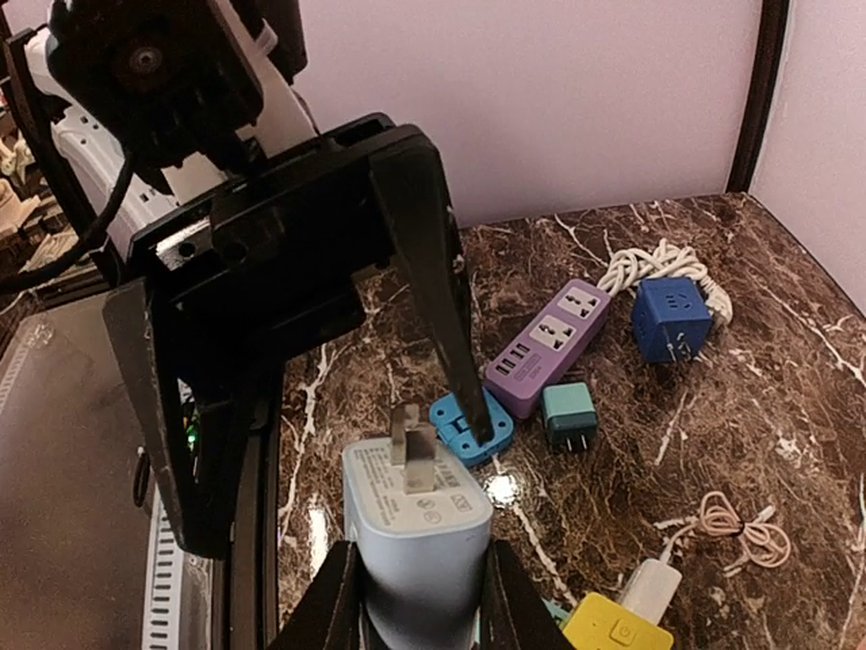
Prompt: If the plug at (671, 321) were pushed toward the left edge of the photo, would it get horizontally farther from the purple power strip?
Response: No.

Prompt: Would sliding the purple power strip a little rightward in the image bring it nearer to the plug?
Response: Yes.

